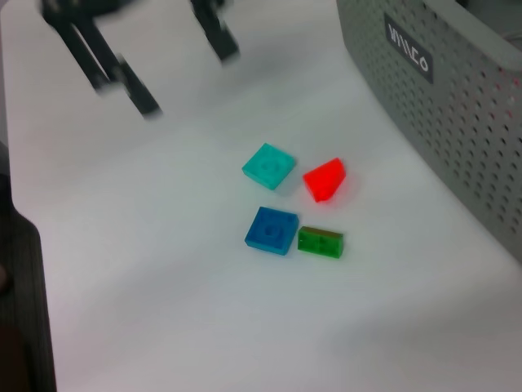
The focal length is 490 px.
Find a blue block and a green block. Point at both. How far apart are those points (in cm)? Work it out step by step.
Blue block: pixel (271, 230), depth ≈ 36.9 cm
Green block: pixel (319, 242), depth ≈ 35.4 cm
Gap across the image ≈ 3.5 cm
Depth gap = 36.9 - 35.4 = 1.5 cm
Straight-line distance = √(gap across the image² + depth gap²) = √(3.5² + 1.5²) = 3.8 cm
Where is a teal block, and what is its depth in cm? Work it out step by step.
Pixel: (269, 167)
Edges: (256, 181), (281, 150)
Apparent size = √((281 - 256)² + (181 - 150)²) = 40 px
Actual size ≈ 3.4 cm
Distance = focal length · actual size / apparent size = 490 · 3.4 / 40 = 41.6 cm
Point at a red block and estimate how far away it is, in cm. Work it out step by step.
Pixel: (326, 180)
Edges: (308, 191), (345, 171)
Apparent size = √((345 - 308)² + (191 - 171)²) = 42 px
Actual size ≈ 3.3 cm
Distance = focal length · actual size / apparent size = 490 · 3.3 / 42 = 38.5 cm
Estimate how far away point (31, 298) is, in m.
1.397
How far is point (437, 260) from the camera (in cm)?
33.4
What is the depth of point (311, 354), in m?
0.321
